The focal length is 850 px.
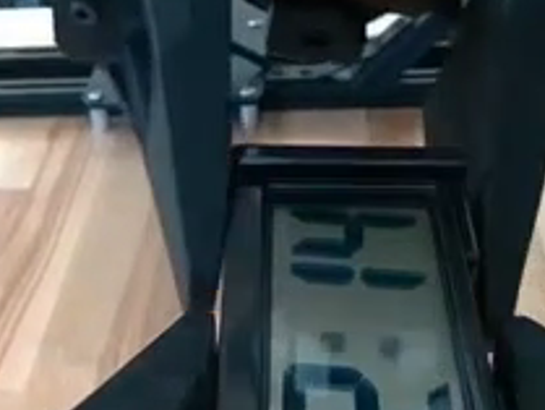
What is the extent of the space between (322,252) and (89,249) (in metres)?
0.41

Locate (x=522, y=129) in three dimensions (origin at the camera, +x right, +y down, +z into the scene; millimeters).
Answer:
(38, -12, 130)

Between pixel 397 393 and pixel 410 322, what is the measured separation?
0.01 m

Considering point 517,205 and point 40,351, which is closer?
point 517,205

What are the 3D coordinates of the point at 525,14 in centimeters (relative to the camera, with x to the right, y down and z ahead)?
(4.1, -3.1, 13.8)

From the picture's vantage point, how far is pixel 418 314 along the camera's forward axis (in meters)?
0.10

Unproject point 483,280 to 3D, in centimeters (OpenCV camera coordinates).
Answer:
(2.9, 1.0, 11.5)

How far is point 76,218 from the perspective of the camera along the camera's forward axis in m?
0.53

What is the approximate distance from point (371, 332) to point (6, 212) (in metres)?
0.47

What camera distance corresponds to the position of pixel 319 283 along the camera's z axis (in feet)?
0.35

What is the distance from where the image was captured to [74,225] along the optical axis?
1.726 feet

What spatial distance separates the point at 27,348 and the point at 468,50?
347mm

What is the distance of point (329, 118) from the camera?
617 mm

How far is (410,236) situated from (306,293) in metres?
0.02

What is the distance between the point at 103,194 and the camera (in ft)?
1.81

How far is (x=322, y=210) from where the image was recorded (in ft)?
0.39

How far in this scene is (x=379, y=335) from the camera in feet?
0.33

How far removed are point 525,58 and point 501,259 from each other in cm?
3.6

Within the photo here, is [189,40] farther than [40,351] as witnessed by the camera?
No

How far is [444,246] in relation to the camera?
113 millimetres

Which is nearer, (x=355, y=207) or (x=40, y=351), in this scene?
(x=355, y=207)
